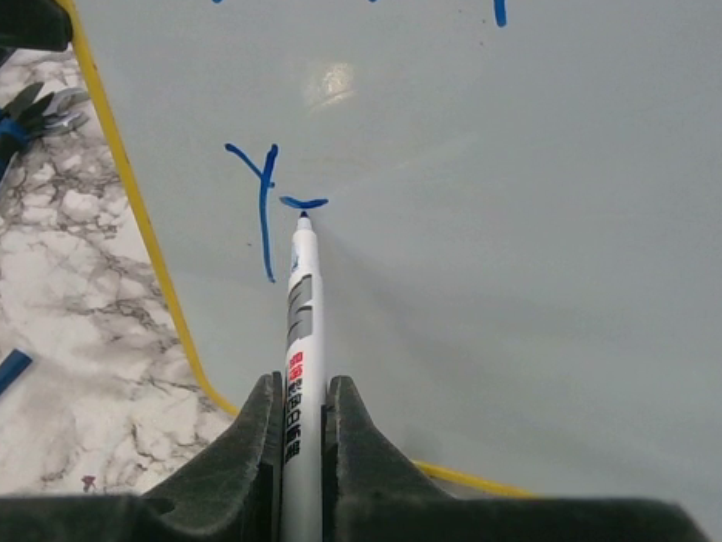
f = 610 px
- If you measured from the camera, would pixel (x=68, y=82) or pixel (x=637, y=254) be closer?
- Pixel (x=637, y=254).
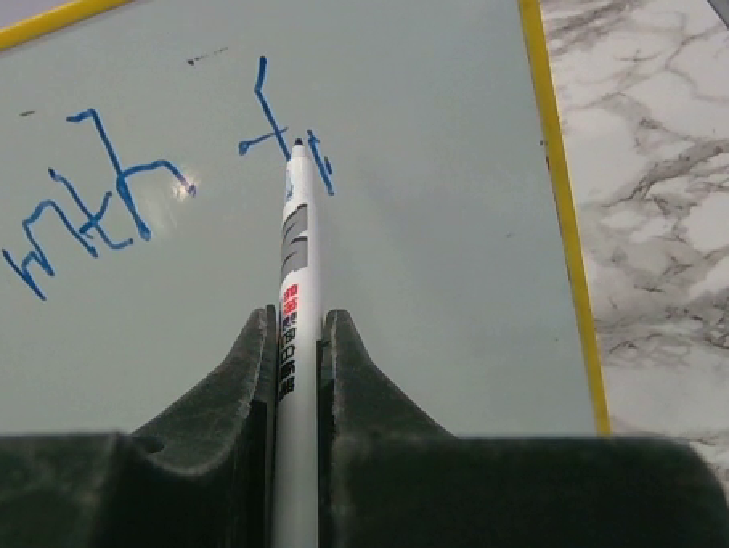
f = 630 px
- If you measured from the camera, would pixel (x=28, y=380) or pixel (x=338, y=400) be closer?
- Pixel (x=338, y=400).
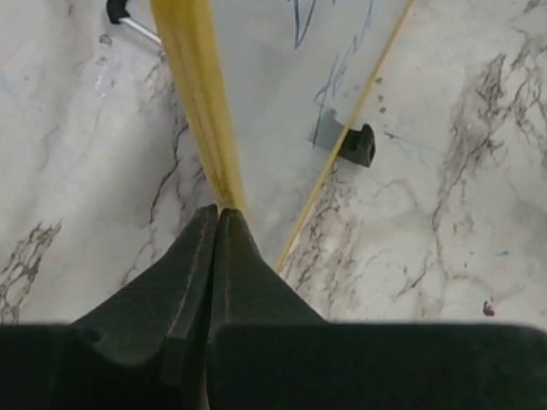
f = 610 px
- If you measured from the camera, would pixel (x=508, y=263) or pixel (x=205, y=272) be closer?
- Pixel (x=205, y=272).
